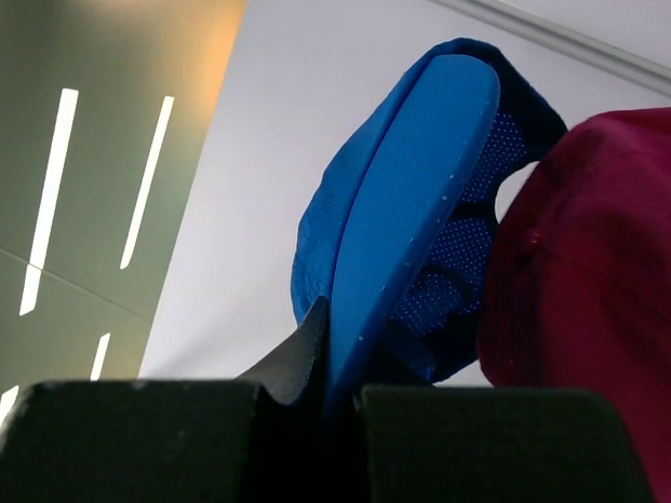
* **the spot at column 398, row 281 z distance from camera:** 9.0 cm
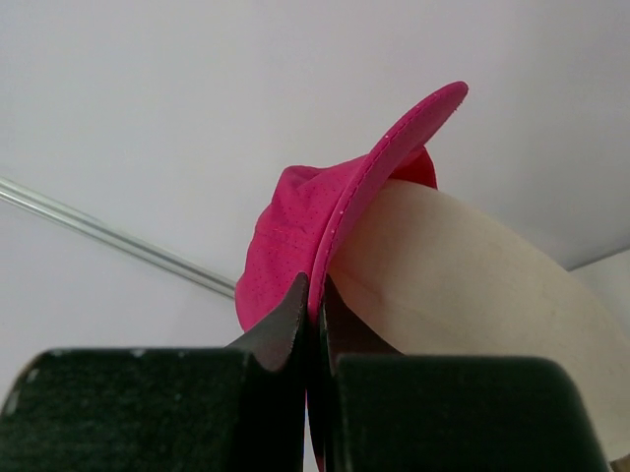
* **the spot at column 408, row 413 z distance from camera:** 3.2 cm
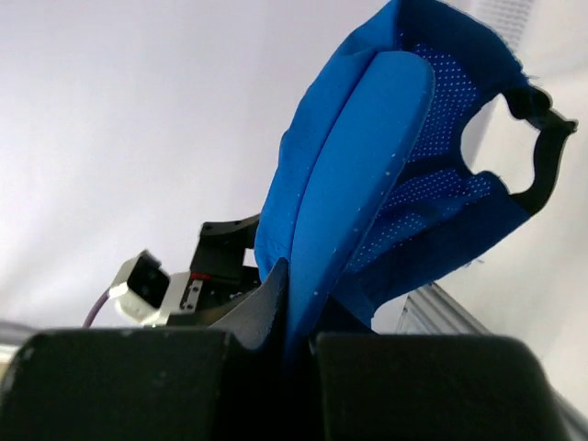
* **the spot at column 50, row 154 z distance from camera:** 64.0 cm
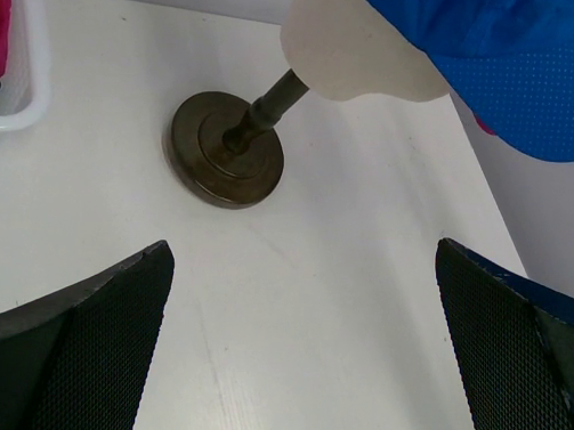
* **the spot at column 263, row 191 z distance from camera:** 56.0 cm
